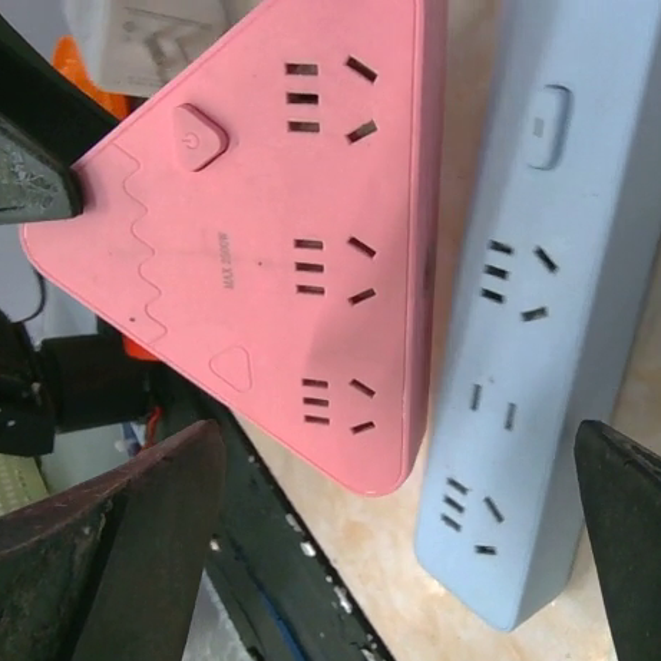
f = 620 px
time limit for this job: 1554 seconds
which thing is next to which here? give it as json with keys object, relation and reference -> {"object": "pink triangular power strip", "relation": "next to", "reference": "light blue power strip"}
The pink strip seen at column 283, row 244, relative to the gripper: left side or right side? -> Left.
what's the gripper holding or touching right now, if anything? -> seems to be touching the pink power strip
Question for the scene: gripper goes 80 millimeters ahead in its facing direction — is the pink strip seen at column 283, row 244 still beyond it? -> No.
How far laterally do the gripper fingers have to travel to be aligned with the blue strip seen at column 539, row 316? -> Right 33 millimeters.
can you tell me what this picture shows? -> a close-up from a gripper camera of a pink triangular power strip and a long light blue one side by side on a pale surface, with dark gripper parts at the edges.
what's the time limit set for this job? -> the time limit is 1554 seconds.
